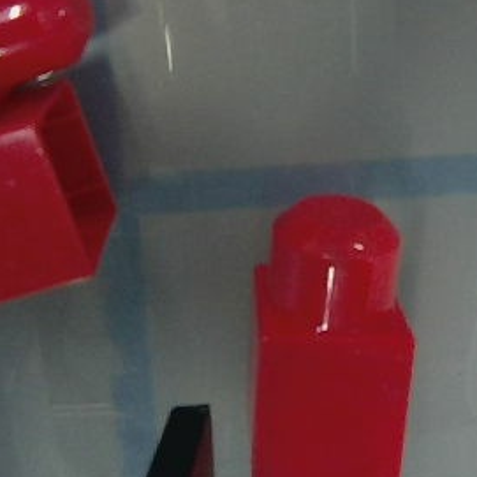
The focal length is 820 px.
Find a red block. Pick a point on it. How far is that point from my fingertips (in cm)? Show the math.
Where the fingertips would meet: pixel (374, 443), depth: about 16.0 cm
Red block: pixel (335, 345), depth: about 15.7 cm
Forward = object depth - fingertip depth = 15.7 - 16.0 = -0.3 cm
Right of the fingertips: about -0.8 cm
Down from the fingertips: about -2.0 cm
Total distance = sqrt(forward^2 + right^2 + down^2) = sqrt((-0.3)^2 + (-0.8)^2 + (-2.0)^2) = 2.2 cm
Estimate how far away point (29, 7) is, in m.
0.137
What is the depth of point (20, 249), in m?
0.144
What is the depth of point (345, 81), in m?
0.181
